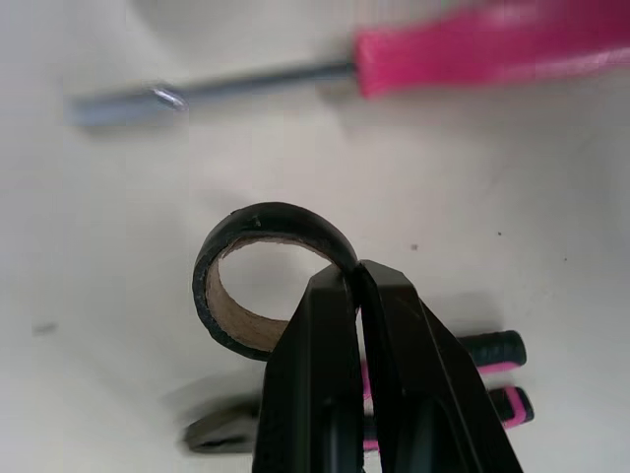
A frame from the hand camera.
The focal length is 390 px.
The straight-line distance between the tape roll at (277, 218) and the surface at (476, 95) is 7.3 cm.
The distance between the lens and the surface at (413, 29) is 9.7 cm.
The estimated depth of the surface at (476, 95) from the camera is 11.2 cm.
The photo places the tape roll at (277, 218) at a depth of 8.2 cm.
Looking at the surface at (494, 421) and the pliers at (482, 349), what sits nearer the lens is the surface at (494, 421).
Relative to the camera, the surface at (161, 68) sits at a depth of 11.1 cm.
